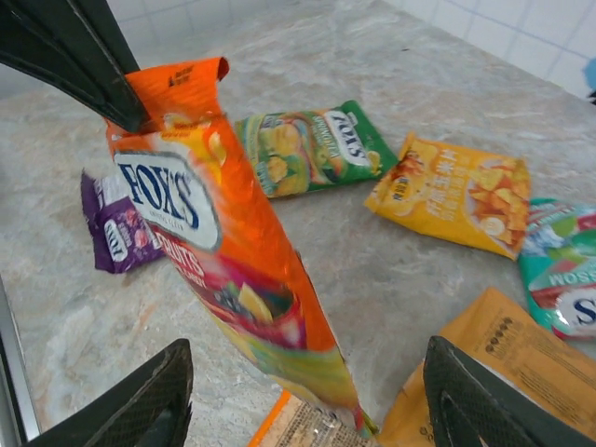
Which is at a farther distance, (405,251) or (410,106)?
(410,106)

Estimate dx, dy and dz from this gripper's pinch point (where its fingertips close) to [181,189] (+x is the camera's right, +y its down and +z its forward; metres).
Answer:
(-0.041, -0.046, 0.023)

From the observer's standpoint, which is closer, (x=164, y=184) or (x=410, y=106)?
(x=164, y=184)

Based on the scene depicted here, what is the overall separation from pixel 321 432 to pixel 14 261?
33.4 centimetres

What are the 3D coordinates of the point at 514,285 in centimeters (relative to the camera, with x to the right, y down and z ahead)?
(19.5, 5.6, 33.1)

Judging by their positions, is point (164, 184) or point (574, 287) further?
point (574, 287)

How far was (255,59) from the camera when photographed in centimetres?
57.0

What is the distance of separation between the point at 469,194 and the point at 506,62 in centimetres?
31.9

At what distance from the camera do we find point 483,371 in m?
0.07

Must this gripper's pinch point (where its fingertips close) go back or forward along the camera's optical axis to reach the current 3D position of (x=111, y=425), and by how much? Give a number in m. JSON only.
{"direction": "back", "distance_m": 0.037}

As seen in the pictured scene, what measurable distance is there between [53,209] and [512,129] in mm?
553

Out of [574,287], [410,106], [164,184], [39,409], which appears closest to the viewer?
[164,184]

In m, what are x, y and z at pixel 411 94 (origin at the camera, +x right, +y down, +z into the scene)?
(0.153, -0.181, 0.507)

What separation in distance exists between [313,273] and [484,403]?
281mm

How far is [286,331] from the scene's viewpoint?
4.83 inches

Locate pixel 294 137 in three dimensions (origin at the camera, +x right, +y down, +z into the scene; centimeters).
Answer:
(-0.8, -9.7, 40.7)

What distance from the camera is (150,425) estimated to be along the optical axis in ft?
0.23

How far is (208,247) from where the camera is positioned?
0.12m

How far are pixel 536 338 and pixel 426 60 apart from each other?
0.45 m

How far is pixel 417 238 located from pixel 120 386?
332 mm

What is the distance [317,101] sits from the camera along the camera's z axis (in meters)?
0.50

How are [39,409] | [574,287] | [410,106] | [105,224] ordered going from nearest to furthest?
[39,409], [574,287], [105,224], [410,106]

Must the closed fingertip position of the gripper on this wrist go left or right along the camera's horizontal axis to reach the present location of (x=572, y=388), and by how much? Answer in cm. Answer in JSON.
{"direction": "right", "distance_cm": 18.0}

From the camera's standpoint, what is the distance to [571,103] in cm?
48.9

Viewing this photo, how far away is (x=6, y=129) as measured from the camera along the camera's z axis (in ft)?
1.57

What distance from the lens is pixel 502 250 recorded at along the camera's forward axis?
1.080ft

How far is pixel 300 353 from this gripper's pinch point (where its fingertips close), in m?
0.04
